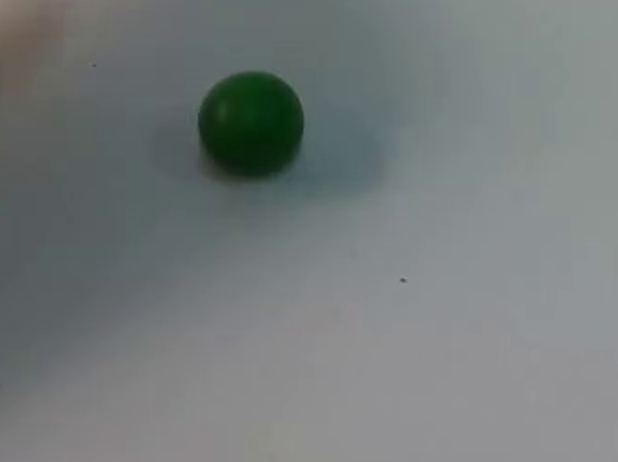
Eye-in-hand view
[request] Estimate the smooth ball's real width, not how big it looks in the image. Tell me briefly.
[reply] About 44 millimeters, judging by the image.
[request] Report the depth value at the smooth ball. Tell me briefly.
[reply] 477 millimeters or so.
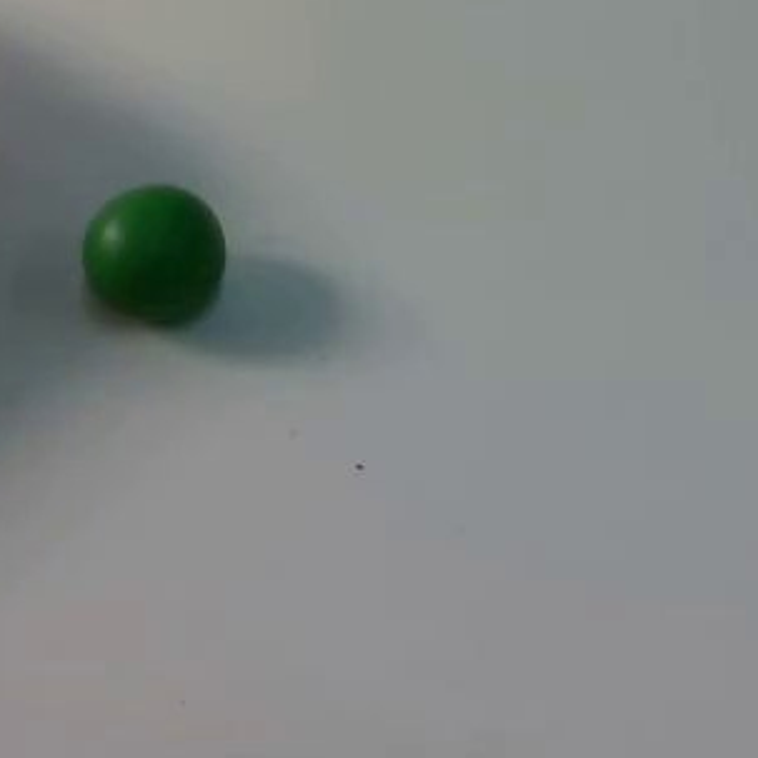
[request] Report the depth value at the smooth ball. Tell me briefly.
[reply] 477 millimeters or so.
